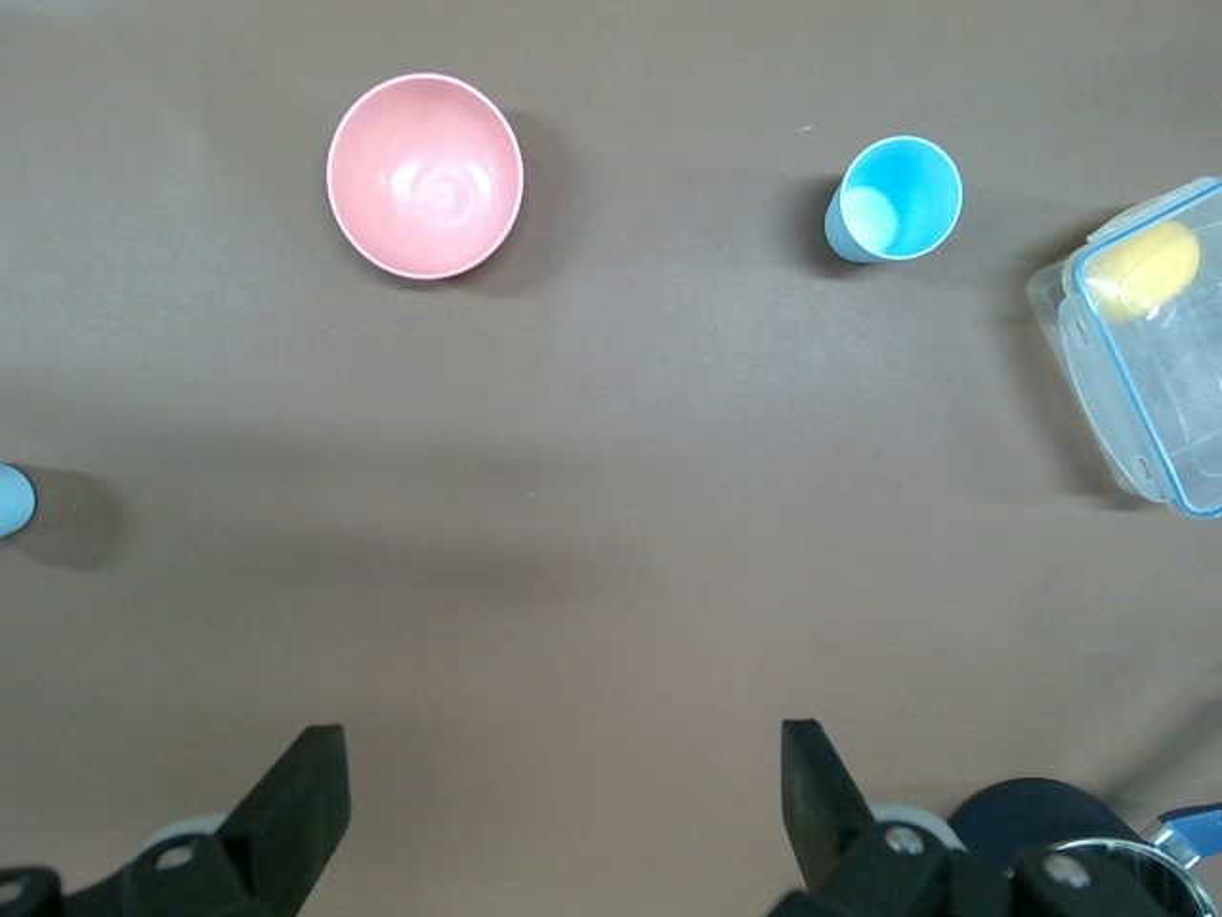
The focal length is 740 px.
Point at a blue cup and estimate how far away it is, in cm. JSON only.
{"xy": [898, 201], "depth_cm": 52.2}
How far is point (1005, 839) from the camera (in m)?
0.528
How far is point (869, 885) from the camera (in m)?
0.094
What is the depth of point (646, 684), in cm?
58.2
